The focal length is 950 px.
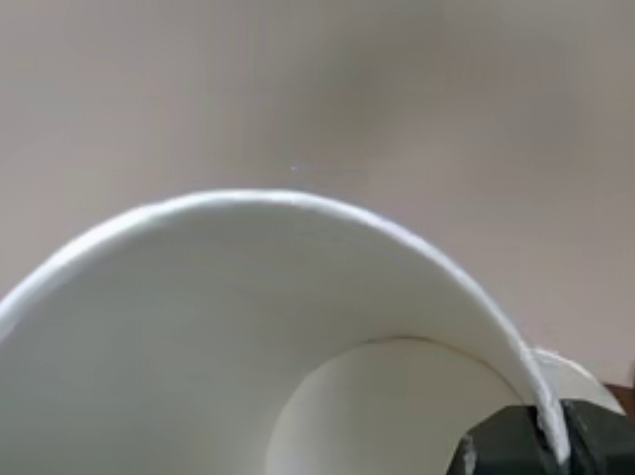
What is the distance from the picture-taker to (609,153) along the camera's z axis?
0.348 meters

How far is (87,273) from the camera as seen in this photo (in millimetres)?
94

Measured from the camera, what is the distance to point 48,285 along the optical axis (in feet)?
0.308

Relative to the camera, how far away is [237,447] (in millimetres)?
150

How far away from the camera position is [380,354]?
14.9cm

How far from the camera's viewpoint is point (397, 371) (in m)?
0.148

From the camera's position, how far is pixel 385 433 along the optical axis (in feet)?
0.491

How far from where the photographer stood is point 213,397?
0.139m

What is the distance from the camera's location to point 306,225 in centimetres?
9.2
